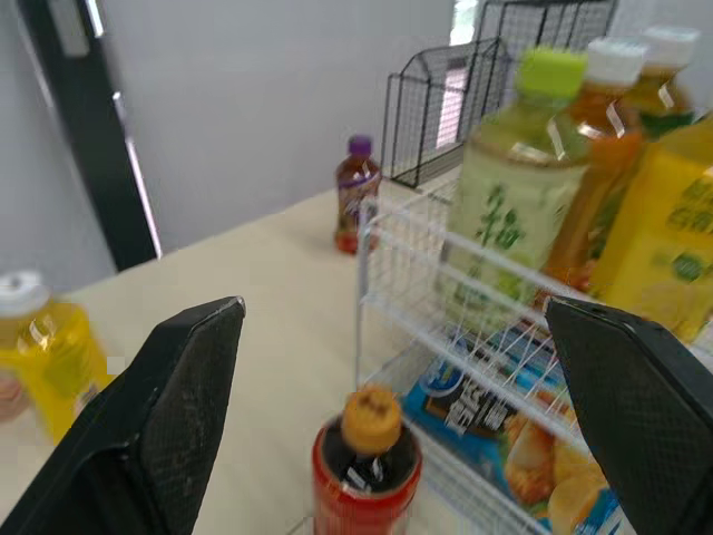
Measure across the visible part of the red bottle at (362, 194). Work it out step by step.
Physical size ≈ 4.9 cm
Edges: (337, 194), (376, 194)
Size in pixels = 376 - 337 = 39 px
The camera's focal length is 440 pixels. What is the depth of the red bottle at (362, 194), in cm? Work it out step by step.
Depth = focal length * physical size / size in pixels = 440 * 4.9 / 39 = 55.3 cm
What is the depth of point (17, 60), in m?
0.515
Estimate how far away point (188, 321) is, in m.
0.079
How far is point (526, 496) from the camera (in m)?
0.304
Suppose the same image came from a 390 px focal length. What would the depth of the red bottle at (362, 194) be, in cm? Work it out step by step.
Depth = focal length * physical size / size in pixels = 390 * 4.9 / 39 = 49.0 cm
